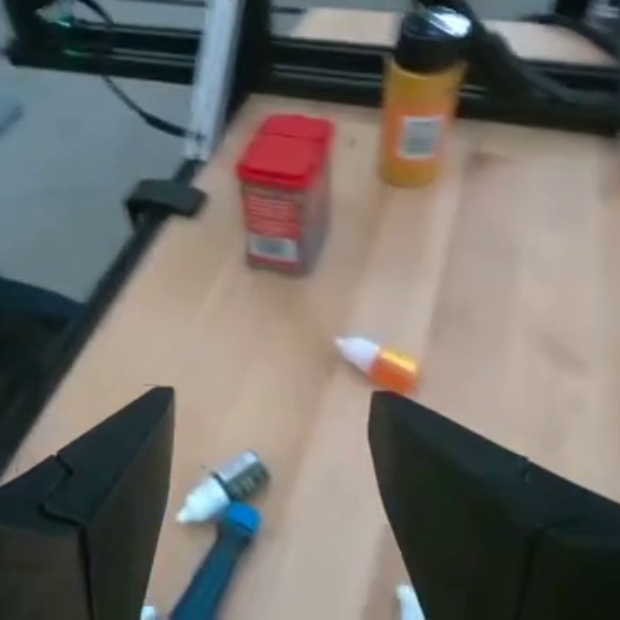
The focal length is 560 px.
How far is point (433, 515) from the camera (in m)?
0.079
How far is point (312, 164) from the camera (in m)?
0.318
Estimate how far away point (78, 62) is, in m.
0.577
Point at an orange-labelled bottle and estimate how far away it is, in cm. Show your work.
Pixel: (426, 66)
Edges: (384, 87), (456, 105)
Apparent span = sqrt((456 - 384)^2 + (105 - 87)^2) = 74 px
Physical span ≈ 4.8 cm
Distance from the camera = focal length * physical span / apparent span = 560 * 4.8 / 74 = 36.3 cm
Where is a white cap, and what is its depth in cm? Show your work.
Pixel: (207, 500)
Edges: (184, 522), (221, 486)
Apparent span = sqrt((221 - 184)^2 + (522 - 486)^2) = 52 px
Physical span ≈ 2.4 cm
Distance from the camera = focal length * physical span / apparent span = 560 * 2.4 / 52 = 25.8 cm
